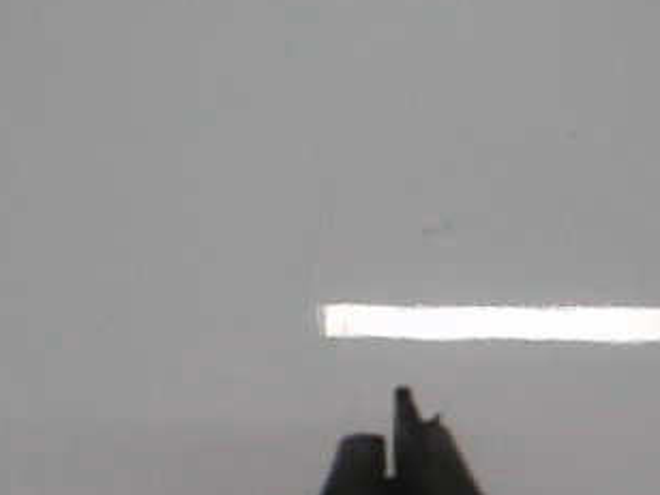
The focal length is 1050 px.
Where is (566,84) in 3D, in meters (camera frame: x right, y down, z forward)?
(0.077, -0.053, 0.337)

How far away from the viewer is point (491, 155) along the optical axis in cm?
33.6

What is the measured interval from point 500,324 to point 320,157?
78mm

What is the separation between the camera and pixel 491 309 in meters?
0.33

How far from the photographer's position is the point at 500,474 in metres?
0.32

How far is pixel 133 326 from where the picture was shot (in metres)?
0.34

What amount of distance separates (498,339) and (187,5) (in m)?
0.15

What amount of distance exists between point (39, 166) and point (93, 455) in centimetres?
9.4

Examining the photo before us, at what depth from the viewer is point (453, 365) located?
32.8 cm

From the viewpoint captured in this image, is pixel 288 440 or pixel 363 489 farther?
pixel 288 440

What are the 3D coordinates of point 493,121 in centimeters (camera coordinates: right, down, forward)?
(5.3, -4.1, 33.7)

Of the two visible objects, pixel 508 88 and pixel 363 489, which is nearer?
pixel 363 489

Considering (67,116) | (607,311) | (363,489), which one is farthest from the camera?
(67,116)

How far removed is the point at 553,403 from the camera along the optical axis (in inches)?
12.74

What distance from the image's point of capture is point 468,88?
33.9 cm

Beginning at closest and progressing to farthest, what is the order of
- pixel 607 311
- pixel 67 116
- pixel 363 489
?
pixel 363 489
pixel 607 311
pixel 67 116

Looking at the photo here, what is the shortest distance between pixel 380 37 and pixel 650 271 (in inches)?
4.51

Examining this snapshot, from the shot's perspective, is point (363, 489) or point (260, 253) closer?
point (363, 489)

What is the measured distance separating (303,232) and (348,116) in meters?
0.04

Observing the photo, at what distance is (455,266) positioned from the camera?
33.2 cm

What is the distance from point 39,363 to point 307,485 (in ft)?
0.30

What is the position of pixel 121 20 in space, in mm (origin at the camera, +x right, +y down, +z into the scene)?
(-69, -75, 351)

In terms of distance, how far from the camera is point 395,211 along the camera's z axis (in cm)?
33.6
